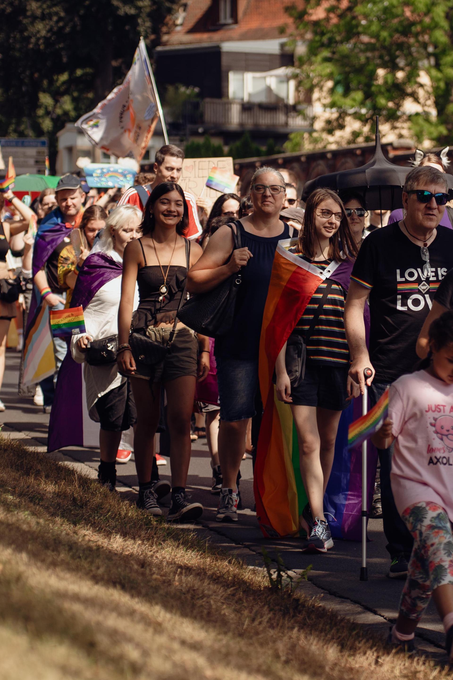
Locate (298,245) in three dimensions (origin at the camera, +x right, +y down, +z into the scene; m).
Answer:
(0.42, -0.56, 6.12)

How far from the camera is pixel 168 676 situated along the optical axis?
9.99 ft

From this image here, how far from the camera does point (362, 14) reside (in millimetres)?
36500

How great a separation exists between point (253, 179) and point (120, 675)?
13.3ft

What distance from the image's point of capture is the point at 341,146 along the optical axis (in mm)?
39125

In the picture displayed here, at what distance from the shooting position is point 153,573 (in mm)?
4566

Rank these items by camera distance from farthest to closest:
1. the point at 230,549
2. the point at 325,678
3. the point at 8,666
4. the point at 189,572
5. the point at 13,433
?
the point at 13,433
the point at 230,549
the point at 189,572
the point at 325,678
the point at 8,666

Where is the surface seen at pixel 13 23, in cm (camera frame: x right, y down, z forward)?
(-913, -1357, 4450)

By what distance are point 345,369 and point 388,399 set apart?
1.98 m

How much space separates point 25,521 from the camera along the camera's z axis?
5023mm

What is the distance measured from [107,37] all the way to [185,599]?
43486 mm

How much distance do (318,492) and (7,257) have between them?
22.4ft

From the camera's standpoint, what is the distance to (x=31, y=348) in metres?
10.5

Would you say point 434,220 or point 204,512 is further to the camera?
point 204,512

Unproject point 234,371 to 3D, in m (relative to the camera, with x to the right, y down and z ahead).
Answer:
(0.05, 0.19, 6.41)

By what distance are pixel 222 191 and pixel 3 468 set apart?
16.1 ft

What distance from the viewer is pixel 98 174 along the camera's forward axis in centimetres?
1705

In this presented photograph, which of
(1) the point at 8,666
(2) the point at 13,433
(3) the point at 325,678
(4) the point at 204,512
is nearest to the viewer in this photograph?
(1) the point at 8,666

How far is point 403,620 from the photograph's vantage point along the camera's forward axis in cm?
409

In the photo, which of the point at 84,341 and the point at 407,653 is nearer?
the point at 407,653

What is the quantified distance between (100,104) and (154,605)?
1064cm

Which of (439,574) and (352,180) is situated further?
(352,180)

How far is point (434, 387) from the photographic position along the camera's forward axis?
13.5 feet
